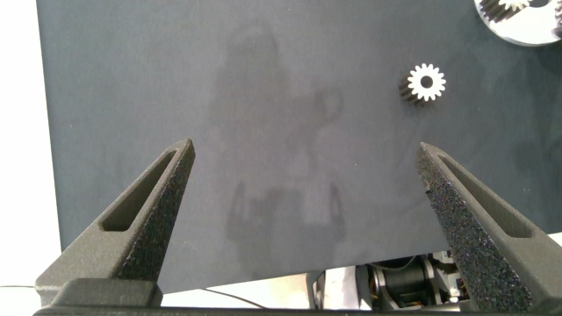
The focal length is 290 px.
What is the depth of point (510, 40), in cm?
34.9
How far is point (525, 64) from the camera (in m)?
0.349
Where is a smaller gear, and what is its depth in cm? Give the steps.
Position in the image: (422, 86)
Edge pixels: (410, 72), (435, 98)
Size in the image = sqrt((435 - 410)^2 + (98 - 72)^2) = 36 px
Real size: about 4.0 cm
Depth = focal length * real size / size in the image = 290 * 4.0 / 36 = 32.2 cm
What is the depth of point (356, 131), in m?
0.340
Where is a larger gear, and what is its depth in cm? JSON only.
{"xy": [494, 13], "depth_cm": 33.8}
